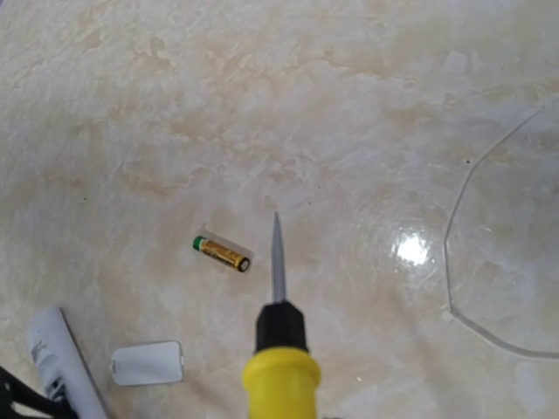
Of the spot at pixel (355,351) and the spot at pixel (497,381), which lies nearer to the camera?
The spot at pixel (497,381).
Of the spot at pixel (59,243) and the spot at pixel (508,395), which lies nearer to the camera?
The spot at pixel (508,395).
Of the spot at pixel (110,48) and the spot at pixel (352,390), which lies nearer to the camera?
The spot at pixel (352,390).
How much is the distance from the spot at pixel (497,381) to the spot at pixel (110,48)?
43.4 centimeters.
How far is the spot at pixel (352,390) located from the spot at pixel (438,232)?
9.9 centimeters.
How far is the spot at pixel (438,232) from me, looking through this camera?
23.3 centimeters.
